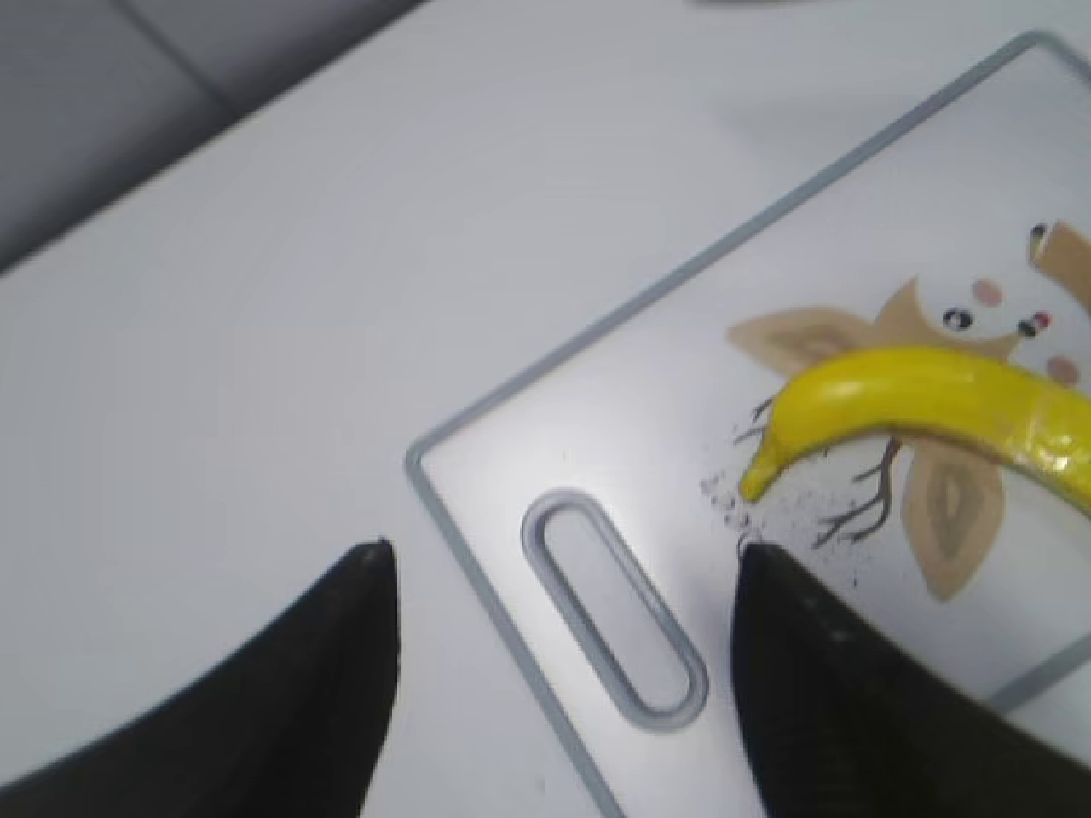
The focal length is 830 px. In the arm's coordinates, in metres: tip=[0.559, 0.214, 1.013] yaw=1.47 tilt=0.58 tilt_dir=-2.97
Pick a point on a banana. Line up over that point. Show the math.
Banana: at (1028, 421)
Going straight down, the gripper lands at: (658, 575)
Offset right in the picture ~ 0.139 m
Offset up in the picture ~ 0.058 m
Picture right, in the arm's axes = (cos(yaw), sin(yaw)) = (cos(1.47), sin(1.47)) = (0.101, 0.995)
Picture up, in the arm's axes = (-sin(yaw), cos(yaw)) = (-0.995, 0.101)
Move = offset right * picture right + offset up * picture up = 0.139 * (0.101, 0.995) + 0.058 * (-0.995, 0.101) = (-0.044, 0.144) m
Target = tip + move = (0.559, 0.214) + (-0.044, 0.144) = (0.515, 0.358) m
Distance to move = sqrt((-0.044)**2 + 0.144**2) = 0.151 m
Lined up already (within 0.02 m)? 0.151 >= 0.02, so no
